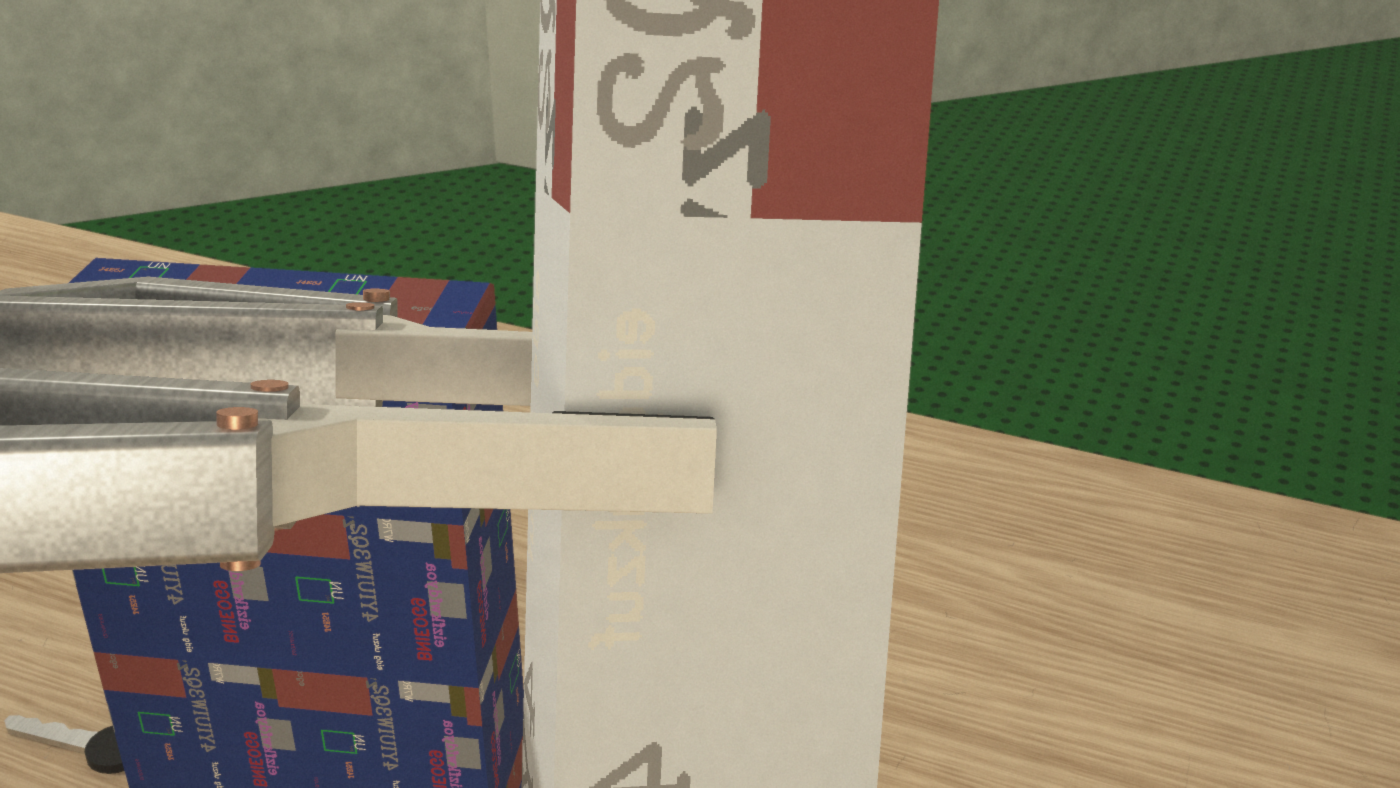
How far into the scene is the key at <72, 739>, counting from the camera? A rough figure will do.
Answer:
0.5 metres
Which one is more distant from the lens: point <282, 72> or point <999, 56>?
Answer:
Point <999, 56>
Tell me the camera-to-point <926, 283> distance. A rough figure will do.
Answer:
2.6 metres
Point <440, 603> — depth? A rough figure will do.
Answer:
0.4 metres
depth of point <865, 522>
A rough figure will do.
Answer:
0.2 metres
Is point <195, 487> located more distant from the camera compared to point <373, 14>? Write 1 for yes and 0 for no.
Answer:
0
